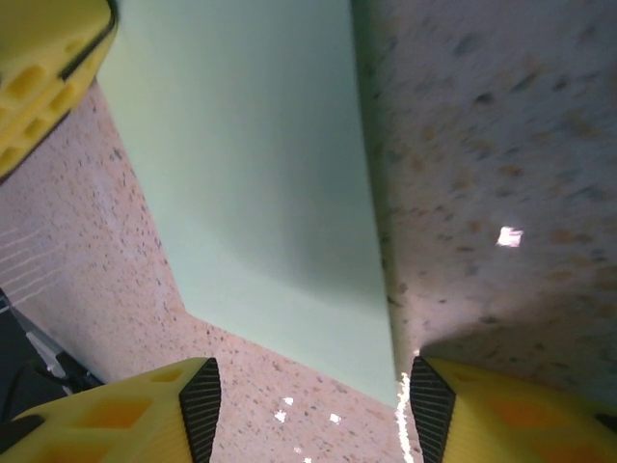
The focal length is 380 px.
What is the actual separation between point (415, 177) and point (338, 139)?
0.68 inches

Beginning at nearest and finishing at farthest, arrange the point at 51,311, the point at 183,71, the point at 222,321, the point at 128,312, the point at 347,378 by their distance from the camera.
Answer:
the point at 183,71
the point at 347,378
the point at 222,321
the point at 128,312
the point at 51,311

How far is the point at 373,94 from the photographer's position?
0.067m

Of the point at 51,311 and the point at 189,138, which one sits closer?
the point at 189,138

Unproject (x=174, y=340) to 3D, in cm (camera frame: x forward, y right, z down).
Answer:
(19.4, -7.0, 5.4)

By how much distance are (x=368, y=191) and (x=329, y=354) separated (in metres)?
0.059

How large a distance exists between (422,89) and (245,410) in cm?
16.9

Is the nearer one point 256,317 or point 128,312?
point 256,317

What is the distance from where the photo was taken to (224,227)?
116mm

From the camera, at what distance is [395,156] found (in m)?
0.070

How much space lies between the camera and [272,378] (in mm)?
146

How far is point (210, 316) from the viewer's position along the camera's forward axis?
0.153 meters

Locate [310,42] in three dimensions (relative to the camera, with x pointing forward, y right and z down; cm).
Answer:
(6.9, 0.0, -3.6)

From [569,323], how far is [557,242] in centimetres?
1.6

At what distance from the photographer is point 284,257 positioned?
0.105m

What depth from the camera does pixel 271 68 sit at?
3.05 inches

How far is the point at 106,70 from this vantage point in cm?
11.4

